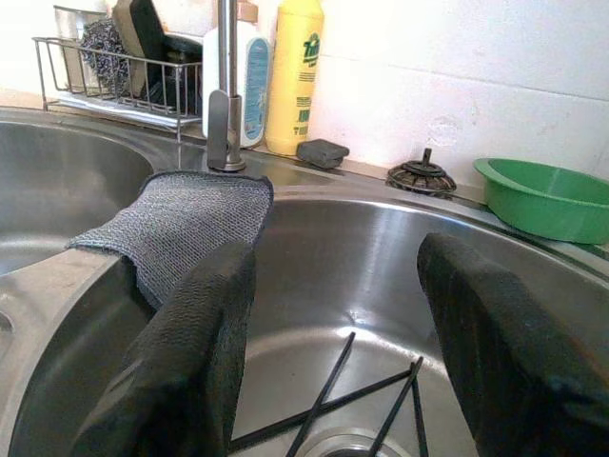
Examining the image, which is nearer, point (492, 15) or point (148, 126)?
point (492, 15)

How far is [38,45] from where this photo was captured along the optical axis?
0.542 m

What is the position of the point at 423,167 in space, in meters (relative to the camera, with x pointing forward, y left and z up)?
(0.424, -0.132, 0.062)

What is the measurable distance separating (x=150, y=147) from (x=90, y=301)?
0.272 meters

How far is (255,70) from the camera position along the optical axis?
1.366 ft

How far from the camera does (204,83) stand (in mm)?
436

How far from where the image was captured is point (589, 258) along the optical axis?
0.320 metres

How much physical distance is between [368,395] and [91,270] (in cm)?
28.1

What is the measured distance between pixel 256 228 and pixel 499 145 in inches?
11.31

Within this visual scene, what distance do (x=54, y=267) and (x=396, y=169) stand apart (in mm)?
343

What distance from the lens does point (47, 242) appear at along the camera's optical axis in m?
0.496

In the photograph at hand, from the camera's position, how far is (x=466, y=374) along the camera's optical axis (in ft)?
0.242

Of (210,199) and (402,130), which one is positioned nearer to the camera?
(210,199)

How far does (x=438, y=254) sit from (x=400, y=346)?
1.180ft

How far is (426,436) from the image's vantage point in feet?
1.134

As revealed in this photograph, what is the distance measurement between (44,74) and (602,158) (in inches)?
28.54

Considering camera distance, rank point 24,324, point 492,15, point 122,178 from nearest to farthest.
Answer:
point 24,324
point 492,15
point 122,178

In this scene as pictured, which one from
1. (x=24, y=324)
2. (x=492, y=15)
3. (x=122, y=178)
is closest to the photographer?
(x=24, y=324)

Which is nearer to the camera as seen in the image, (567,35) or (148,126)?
(567,35)

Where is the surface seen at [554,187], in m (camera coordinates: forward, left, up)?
(0.411, -0.269, 0.039)

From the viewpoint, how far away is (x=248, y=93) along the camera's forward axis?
16.32 inches

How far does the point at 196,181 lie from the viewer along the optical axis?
0.345m

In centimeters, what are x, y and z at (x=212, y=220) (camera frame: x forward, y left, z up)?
(31.5, 7.4, 0.3)
